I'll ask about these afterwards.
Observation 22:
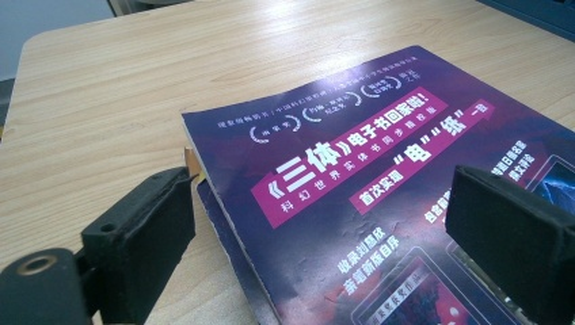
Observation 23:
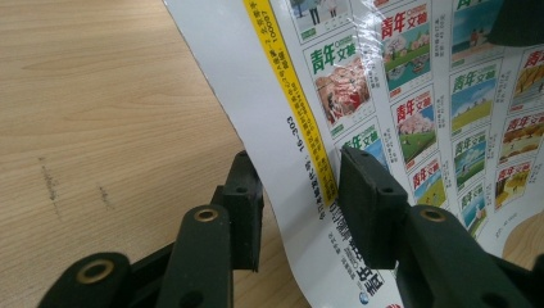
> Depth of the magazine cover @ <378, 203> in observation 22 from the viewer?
14 centimeters.
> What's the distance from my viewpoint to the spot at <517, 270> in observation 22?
7 centimeters.
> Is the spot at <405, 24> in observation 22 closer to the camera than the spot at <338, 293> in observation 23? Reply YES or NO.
NO.
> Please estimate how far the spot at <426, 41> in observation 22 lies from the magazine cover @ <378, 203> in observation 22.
23 centimeters.
